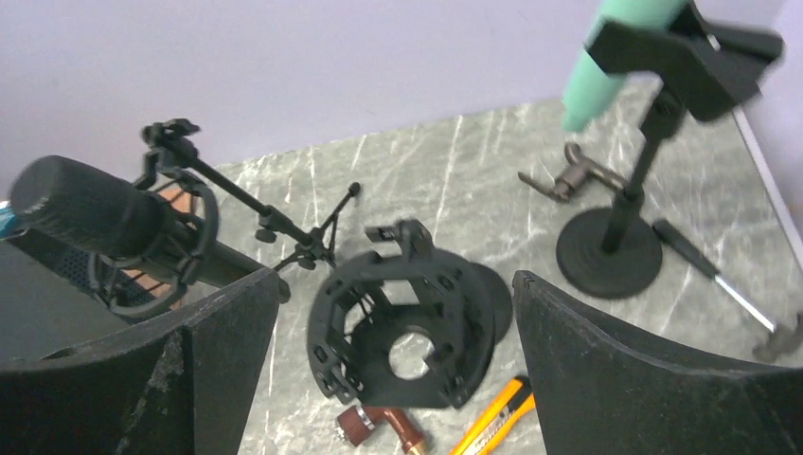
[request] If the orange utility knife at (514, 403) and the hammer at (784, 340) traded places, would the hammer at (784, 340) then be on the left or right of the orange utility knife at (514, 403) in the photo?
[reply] left
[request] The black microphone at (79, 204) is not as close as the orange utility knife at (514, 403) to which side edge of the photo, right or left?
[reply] right
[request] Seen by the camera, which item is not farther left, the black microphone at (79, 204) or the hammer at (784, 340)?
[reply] the hammer
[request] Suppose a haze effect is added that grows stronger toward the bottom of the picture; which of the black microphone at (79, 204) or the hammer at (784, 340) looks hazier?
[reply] the hammer
